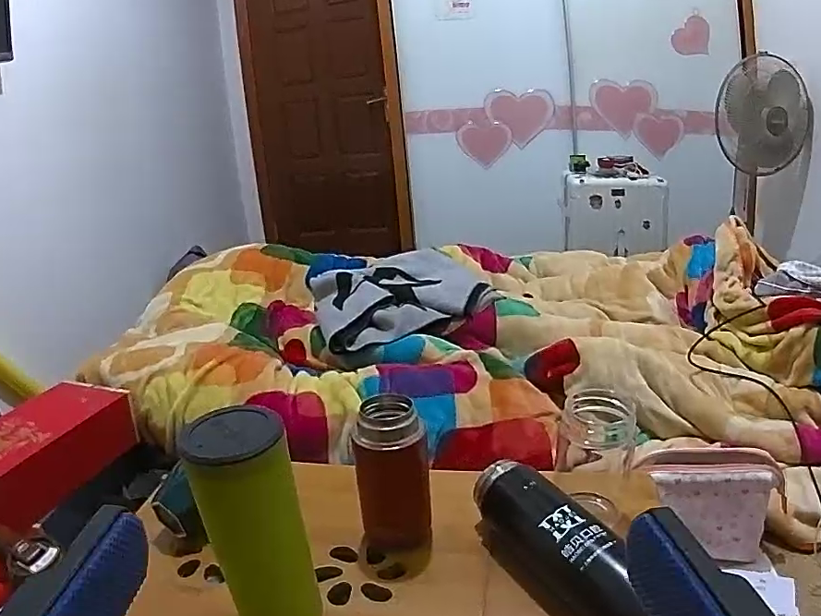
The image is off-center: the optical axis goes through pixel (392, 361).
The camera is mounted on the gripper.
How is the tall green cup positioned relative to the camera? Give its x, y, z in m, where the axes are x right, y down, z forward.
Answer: (-0.082, 0.054, 0.305)
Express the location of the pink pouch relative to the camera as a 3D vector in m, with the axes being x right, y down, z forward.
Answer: (0.399, 0.160, 0.577)
